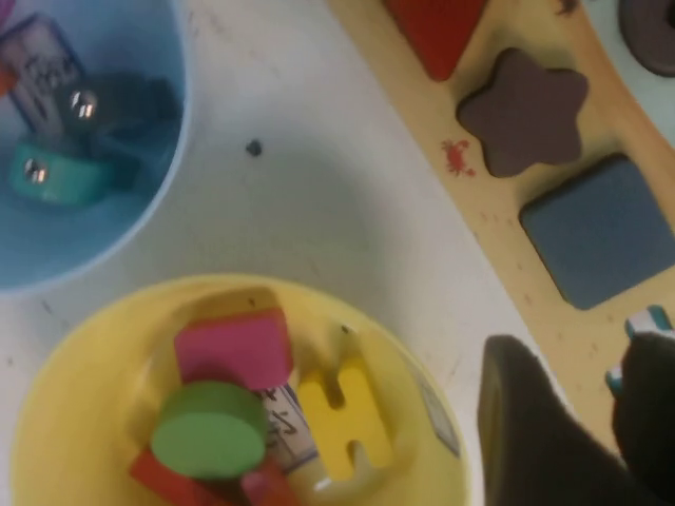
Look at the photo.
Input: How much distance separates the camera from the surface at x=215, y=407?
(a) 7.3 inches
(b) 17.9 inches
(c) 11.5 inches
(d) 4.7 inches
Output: a
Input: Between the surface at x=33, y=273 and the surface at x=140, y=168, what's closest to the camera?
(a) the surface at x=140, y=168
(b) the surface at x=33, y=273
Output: b
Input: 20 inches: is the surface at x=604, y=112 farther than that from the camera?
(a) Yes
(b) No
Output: b
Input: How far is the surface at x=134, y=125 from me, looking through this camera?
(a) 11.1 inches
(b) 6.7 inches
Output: b
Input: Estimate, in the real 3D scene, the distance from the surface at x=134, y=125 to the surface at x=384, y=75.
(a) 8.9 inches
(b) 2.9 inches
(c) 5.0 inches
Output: b
